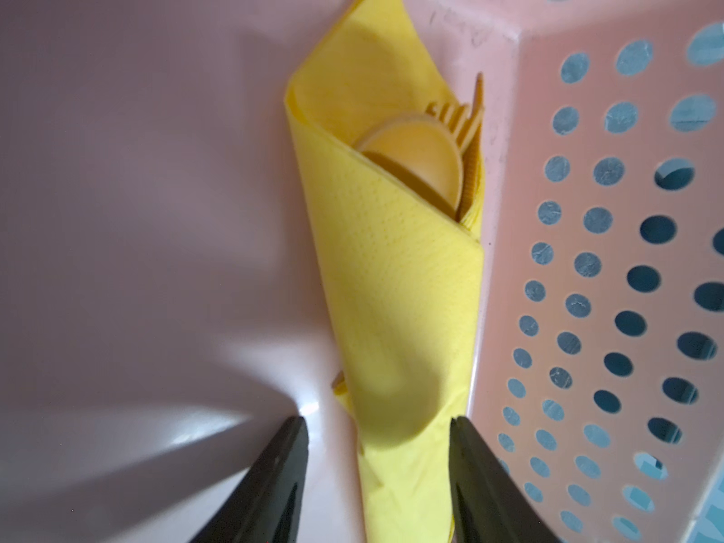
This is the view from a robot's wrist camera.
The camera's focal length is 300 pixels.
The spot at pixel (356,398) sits 8.4 cm from the camera.
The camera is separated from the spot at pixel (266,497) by 7.3 cm.
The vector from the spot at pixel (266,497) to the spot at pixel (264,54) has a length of 9.1 cm.
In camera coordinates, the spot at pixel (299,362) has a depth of 8.9 cm.
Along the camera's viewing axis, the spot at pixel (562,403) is 12.4 cm out.
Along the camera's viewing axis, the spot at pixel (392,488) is 9.5 cm out.
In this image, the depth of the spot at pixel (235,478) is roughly 8.8 cm.
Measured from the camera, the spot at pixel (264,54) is 6.2 cm away.
